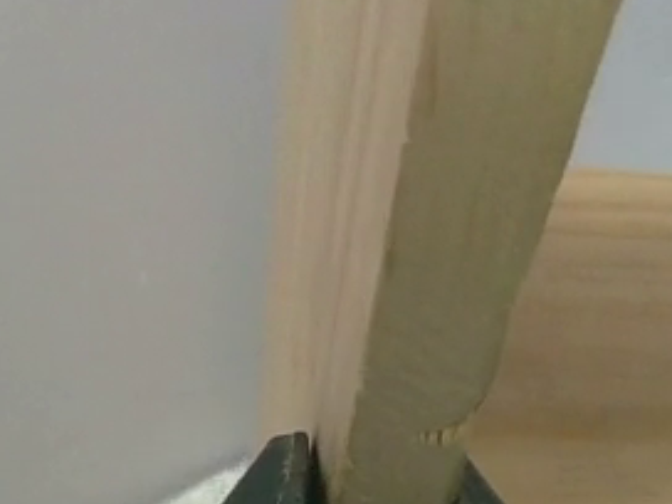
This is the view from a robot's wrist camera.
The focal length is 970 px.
Where along the depth axis is the spot at pixel x=460, y=473, counting from the camera, in inches? 4.4
I need the actual distance from the spot at pixel x=127, y=490 to the spot at pixel x=460, y=473, not the on-screen one. Give it in inches. 14.9
is the spot at pixel x=6, y=25 more distant from the lens than the spot at pixel x=517, y=35
Write 1 for yes and 0 for no. 1
Estimate depth: the spot at pixel x=539, y=13. Give it in inches. 3.0
